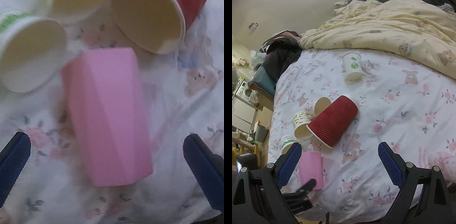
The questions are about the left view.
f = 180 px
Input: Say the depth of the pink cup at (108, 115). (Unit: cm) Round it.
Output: 12 centimeters
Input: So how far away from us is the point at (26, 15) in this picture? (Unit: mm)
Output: 118 millimeters
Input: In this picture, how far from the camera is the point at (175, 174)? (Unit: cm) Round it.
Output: 16 centimeters
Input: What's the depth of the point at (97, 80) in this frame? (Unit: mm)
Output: 119 millimeters
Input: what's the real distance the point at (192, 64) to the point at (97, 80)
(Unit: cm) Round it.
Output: 12 centimeters
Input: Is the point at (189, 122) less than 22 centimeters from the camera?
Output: yes
